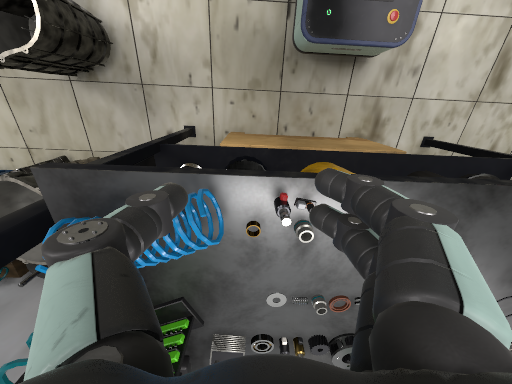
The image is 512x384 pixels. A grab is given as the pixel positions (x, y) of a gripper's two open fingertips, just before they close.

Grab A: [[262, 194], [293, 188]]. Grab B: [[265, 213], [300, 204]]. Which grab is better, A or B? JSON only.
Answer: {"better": "B", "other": "misses"}

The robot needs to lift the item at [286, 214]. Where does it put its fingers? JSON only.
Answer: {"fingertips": [[272, 212], [293, 206]]}

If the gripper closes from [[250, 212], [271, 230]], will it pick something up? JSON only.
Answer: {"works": false, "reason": "slips"}

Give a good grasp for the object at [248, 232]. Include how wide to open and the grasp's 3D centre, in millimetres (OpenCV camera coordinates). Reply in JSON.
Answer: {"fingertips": [[241, 227], [265, 227]], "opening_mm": 55, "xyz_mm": [-6, 80, 434]}

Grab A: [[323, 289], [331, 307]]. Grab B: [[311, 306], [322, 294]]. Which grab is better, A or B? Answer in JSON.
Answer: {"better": "B", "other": "slips"}

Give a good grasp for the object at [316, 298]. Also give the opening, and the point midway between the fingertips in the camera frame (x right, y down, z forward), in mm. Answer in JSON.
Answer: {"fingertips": [[308, 303], [328, 298]], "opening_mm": 56, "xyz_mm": [172, 299, 531]}

